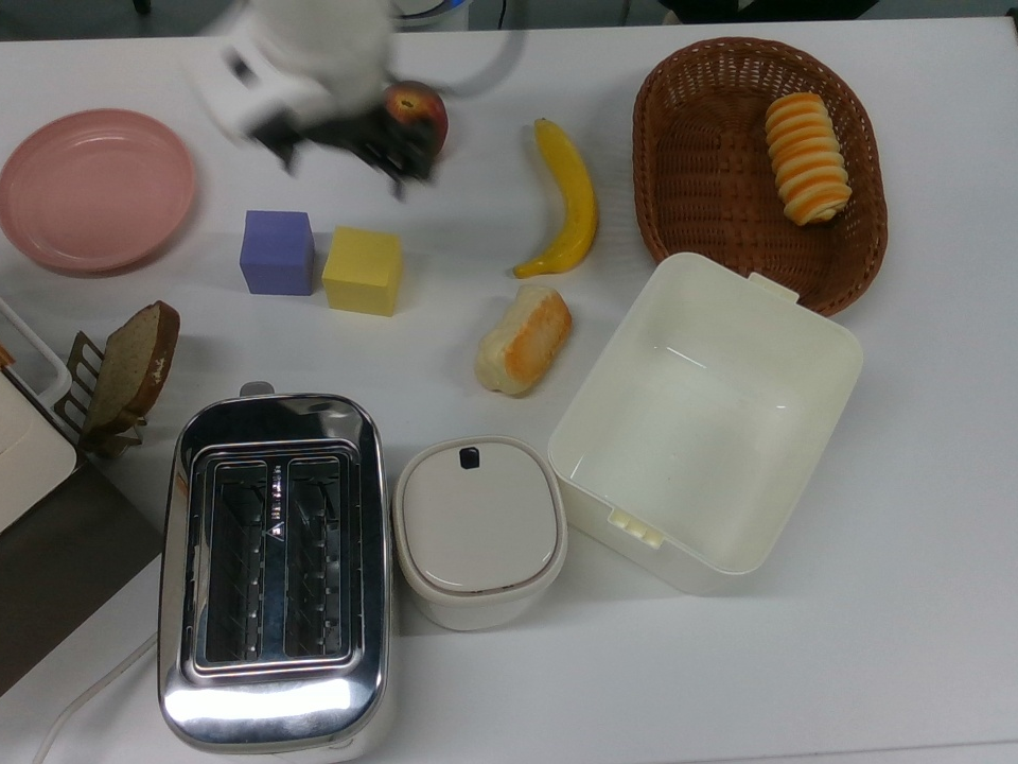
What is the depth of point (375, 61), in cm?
58.0
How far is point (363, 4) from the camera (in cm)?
52.2
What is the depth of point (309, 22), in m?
0.520
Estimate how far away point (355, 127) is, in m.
0.647
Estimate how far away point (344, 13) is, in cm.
51.8
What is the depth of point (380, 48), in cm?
57.4
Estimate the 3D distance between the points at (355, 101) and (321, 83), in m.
0.036
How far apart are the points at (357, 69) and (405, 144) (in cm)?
12.2
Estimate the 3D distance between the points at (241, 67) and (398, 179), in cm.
19.2
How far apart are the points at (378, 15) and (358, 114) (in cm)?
9.1
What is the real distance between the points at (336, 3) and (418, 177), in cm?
22.6
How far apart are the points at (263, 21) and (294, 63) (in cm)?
2.9
